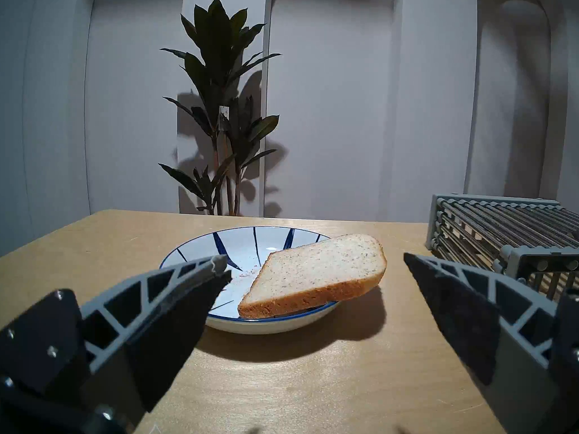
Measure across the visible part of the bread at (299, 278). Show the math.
True span ≈ 13.2 cm
Edge pixels: (249, 290), (385, 258)
Span in the image = √((385 - 249)² + (290 - 258)²) = 140 px
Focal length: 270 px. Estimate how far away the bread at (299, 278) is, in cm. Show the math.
Depth = focal length × true span / span in the image = 270 × 13.2 / 140 = 25.5 cm
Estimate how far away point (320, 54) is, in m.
1.695
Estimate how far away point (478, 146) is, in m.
1.854
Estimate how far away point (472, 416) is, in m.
0.146
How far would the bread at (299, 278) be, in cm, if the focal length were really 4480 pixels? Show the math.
Depth = focal length × true span / span in the image = 4480 × 13.2 / 140 = 422.4 cm
